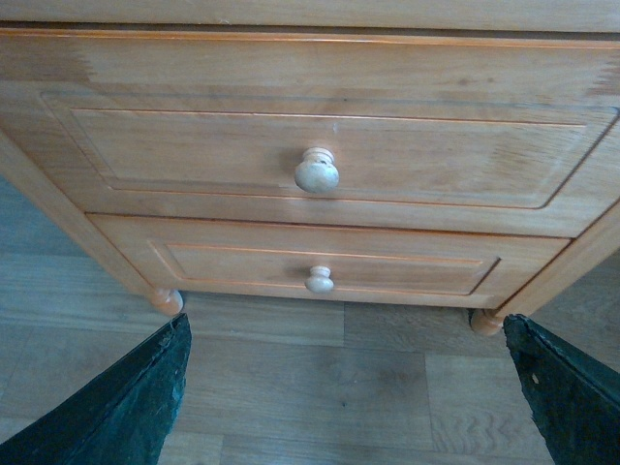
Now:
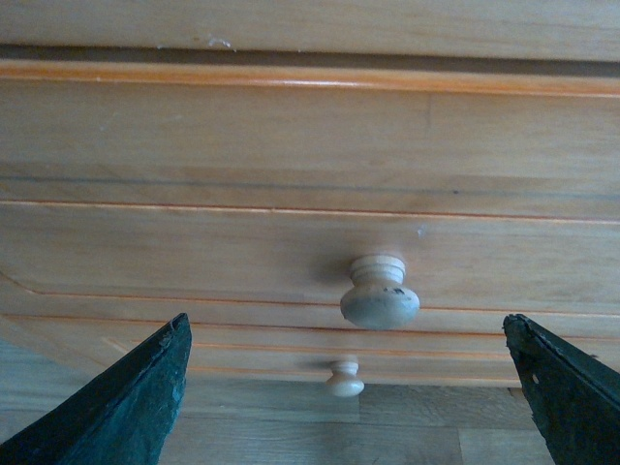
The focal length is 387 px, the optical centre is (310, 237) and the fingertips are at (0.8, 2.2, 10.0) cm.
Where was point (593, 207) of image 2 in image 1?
[421, 110]
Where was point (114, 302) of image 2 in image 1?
[161, 197]
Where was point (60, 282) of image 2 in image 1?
[130, 177]
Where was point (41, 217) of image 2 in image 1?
[130, 121]
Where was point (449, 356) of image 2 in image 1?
[393, 258]
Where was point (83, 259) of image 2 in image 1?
[148, 154]
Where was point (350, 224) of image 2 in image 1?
[296, 123]
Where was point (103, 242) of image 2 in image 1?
[161, 140]
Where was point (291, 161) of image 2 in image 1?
[259, 80]
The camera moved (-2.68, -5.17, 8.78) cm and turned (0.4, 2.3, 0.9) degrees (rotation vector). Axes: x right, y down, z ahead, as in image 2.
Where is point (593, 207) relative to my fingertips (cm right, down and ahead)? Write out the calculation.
Match in image 1: (421, 110)
Lens distortion: small
Corrected for the turn = (421, 110) rotated by (-0.4, -2.3, -0.9) degrees = (402, 113)
Shift in x = 402 − 593 = -191 px
Pixels from centre = 402 − 310 = 92 px
Depth = (focal length × move right − pixels from centre × move ahead) ÷ shift = (387 × (-2.68) − 92 × 8.78) ÷ (-191) = (-1037.16 − 807.76) ÷ (-191) = -1844.92 ÷ (-191) = 9.7 cm
Right of the camera = (x − centre x) × depth ÷ focal length = (593 − 310) × 9.7 ÷ 387 = 7.1 cm
Down from the camera = (y − centre y) × depth ÷ focal length = (207 − 237) × 9.7 ÷ 387 = -0.8 cm
Offset = (right, down, depth) − fingertips = (7.1, -0.8, 9.7) − (0.8, 2.2, 10.0) = (6.3, -3.0, -0.3) cm
Would closing now pinch that exact spot? no
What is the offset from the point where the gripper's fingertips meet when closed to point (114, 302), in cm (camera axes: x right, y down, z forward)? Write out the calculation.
Match in image 1: (161, 197)
Lens distortion: small
Corrected for the turn = (161, 197) rotated by (-0.4, -2.3, -0.9) degrees = (142, 202)
Shift in y = 202 − 302 = -100 px
Pixels from centre = 202 − 237 = -35 px
Depth = (focal length × move down − pixels from centre × move ahead) ÷ shift = (387 × (-5.17) − (-35) × 8.78) ÷ (-100) = (-2000.79 − (-307.3)) ÷ (-100) = -1693.49 ÷ (-100) = 16.9 cm
Right of the camera = (x − centre x) × depth ÷ focal length = (114 − 310) × 16.9 ÷ 387 = -8.6 cm
Down from the camera = (y − centre y) × depth ÷ focal length = (302 − 237) × 16.9 ÷ 387 = 2.8 cm
Offset = (right, down, depth) − fingertips = (-8.6, 2.8, 16.9) − (0.8, 2.2, 10.0) = (-9.4, 0.6, 6.9) cm
Would closing now pinch that exact spot? no
